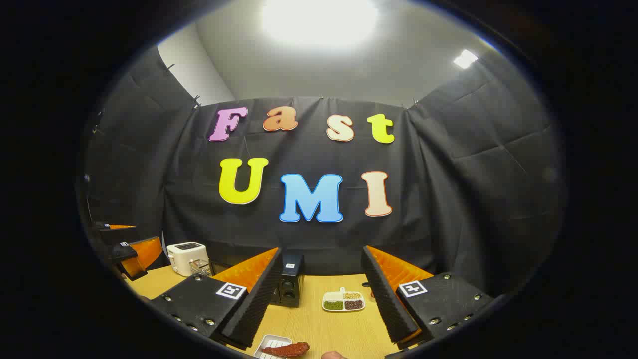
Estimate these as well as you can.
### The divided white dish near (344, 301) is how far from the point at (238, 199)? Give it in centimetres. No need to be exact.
Approximately 78 cm.

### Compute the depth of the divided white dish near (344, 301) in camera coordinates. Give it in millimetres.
Approximately 432 mm.

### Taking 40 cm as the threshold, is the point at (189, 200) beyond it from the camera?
Yes.

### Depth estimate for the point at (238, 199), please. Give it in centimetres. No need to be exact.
Approximately 81 cm.

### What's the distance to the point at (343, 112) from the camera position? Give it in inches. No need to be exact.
Approximately 41 in.

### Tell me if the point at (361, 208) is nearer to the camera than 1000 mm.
Yes.

